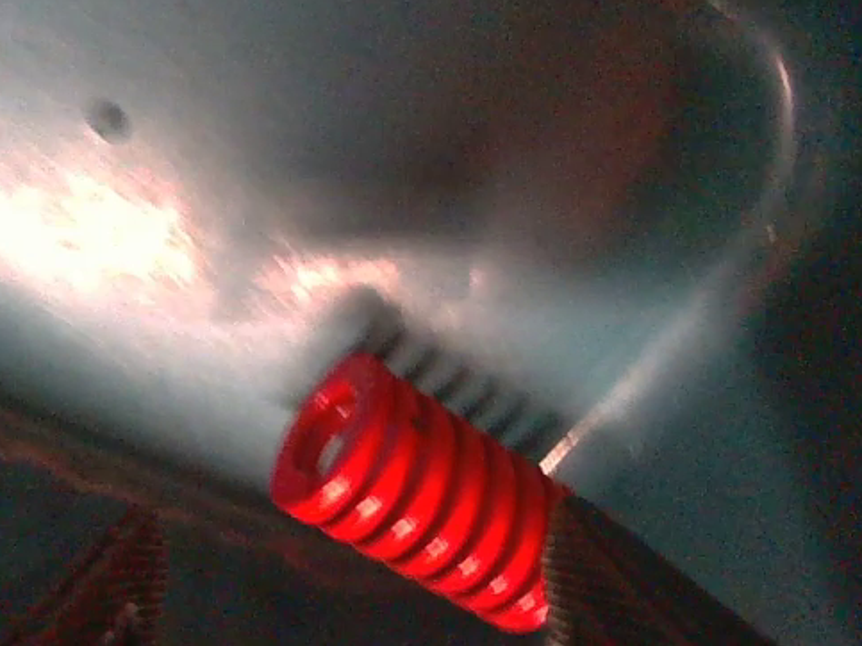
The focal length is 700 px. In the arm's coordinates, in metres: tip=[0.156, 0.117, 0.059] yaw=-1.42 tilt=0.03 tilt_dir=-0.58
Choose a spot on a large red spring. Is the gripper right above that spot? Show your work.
Large red spring: at (381, 466)
Going straight down, the gripper lands at: (354, 444)
Gap right in the image ≈ 0.004 m
Gap up in the image ≈ -0.003 m
Image right, in the arm's axes = (cos(yaw), sin(yaw)) = (cos(-1.42), sin(-1.42)) = (0.150, -0.989)
Image up, in the arm's axes = (-sin(yaw), cos(yaw)) = (0.989, 0.150)
Move = gap right × image right + gap up × image up = 0.004 × (0.150, -0.989) + (-0.003) × (0.989, 0.150) = (-0.002, -0.004) m
Goal = tip + move = (0.156, 0.117) + (-0.002, -0.004) = (0.154, 0.113) m
Distance to move = √((-0.002)² + (-0.004)²) = 0.004 m
Lined up (within 0.02 m)? 0.004 < 0.02, so yes
